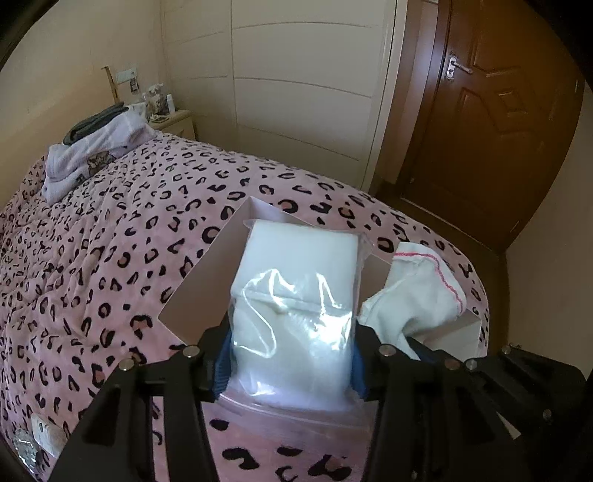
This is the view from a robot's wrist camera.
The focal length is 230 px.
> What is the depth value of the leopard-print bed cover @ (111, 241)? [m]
0.362 m
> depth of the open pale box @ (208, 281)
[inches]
5.3 in
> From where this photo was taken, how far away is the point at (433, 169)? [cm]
110.0 cm
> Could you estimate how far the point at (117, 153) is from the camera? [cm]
62.3 cm
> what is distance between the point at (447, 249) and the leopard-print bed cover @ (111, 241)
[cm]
70.8 cm
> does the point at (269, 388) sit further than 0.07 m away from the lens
yes
